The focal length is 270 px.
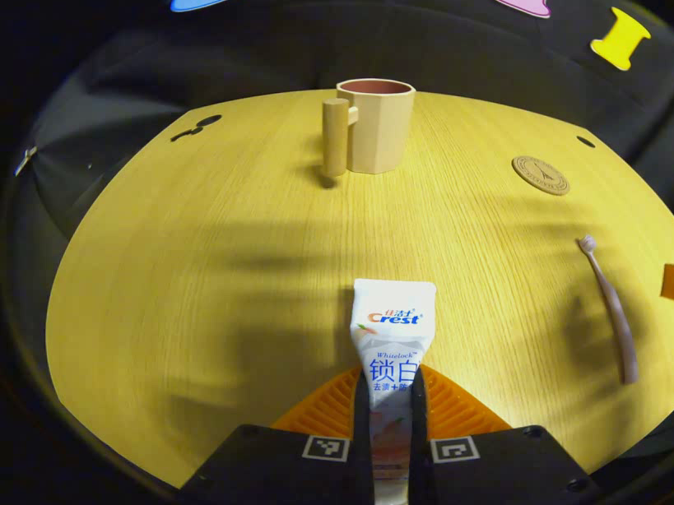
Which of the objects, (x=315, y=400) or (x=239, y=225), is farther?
(x=239, y=225)

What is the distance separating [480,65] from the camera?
34.8 cm

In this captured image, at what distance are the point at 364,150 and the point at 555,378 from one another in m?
0.28

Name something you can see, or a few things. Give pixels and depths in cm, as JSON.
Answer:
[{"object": "wooden desktop", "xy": [197, 266], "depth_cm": 20.4}, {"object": "beige cup", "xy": [374, 124], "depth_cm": 21.3}, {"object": "toothbrush", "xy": [611, 307], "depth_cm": 14.1}, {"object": "coaster", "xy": [541, 174], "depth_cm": 25.9}, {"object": "white toothpaste tube", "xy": [392, 341], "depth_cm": 13.1}]

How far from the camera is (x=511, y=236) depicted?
0.20 meters

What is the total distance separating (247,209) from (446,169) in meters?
0.22

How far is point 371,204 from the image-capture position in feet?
0.77

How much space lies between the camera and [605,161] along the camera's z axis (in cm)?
30.1

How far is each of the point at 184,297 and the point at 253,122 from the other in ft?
1.09

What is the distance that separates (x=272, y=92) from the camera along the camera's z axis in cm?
46.5

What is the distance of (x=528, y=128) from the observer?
13.89 inches

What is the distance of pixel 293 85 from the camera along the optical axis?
1.472ft

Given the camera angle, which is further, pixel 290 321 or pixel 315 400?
pixel 290 321

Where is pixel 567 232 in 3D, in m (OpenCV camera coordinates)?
(0.242, -0.027, 0.202)

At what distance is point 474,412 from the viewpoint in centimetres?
8.0

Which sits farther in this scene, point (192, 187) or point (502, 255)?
point (192, 187)

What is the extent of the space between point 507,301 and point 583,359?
0.312 ft

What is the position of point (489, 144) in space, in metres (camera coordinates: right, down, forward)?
(0.211, -0.184, 0.306)
